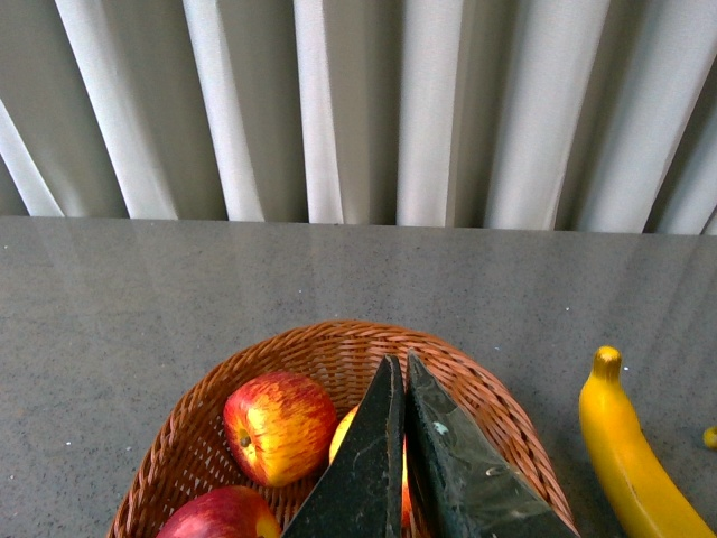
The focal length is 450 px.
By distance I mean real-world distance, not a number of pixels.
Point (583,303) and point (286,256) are 353 millimetres apart.
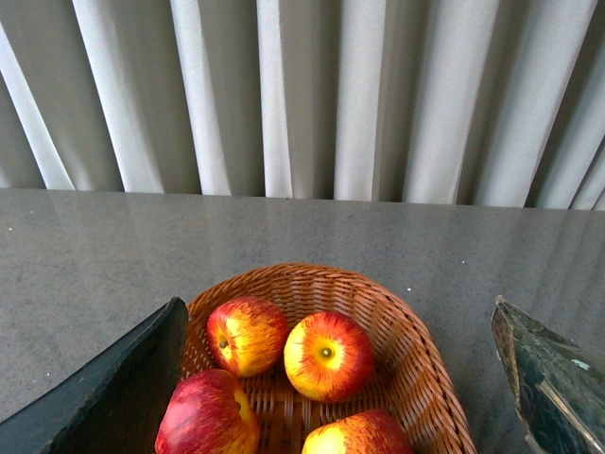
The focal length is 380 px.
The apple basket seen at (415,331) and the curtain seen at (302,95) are 420 millimetres apart.
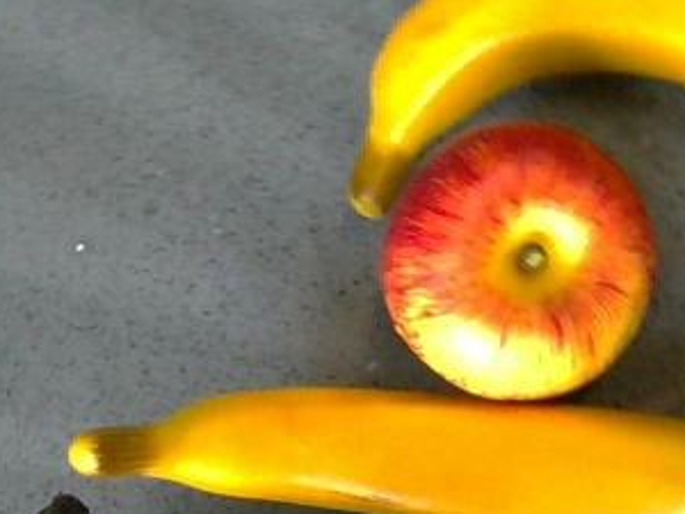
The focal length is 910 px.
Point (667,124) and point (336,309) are 130 millimetres apart.
